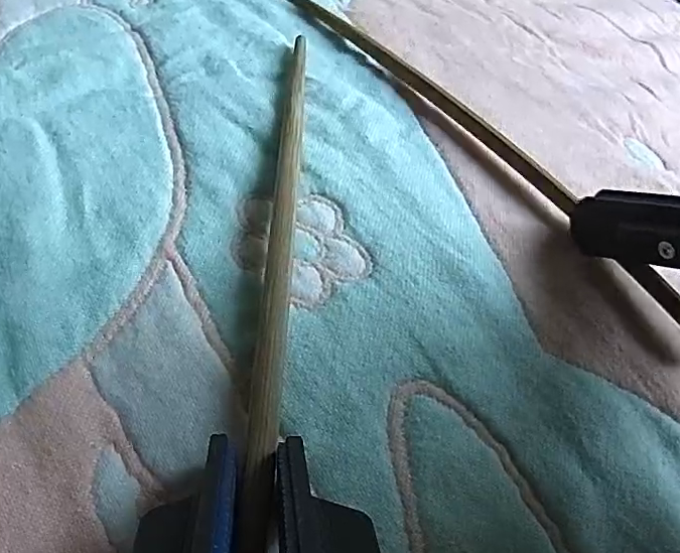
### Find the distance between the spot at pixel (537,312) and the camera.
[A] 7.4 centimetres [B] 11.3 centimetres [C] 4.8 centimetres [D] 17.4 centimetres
[D] 17.4 centimetres

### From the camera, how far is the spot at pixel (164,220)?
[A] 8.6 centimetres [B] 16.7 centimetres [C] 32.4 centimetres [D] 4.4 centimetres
[B] 16.7 centimetres

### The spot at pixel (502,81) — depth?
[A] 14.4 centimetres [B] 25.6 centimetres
[B] 25.6 centimetres

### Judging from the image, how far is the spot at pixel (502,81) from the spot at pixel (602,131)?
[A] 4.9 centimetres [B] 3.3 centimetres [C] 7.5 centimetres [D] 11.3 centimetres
[A] 4.9 centimetres

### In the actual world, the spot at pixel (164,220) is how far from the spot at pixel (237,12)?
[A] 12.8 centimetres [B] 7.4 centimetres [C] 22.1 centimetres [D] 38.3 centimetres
[A] 12.8 centimetres

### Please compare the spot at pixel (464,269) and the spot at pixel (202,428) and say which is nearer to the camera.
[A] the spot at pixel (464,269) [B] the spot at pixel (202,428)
[B] the spot at pixel (202,428)

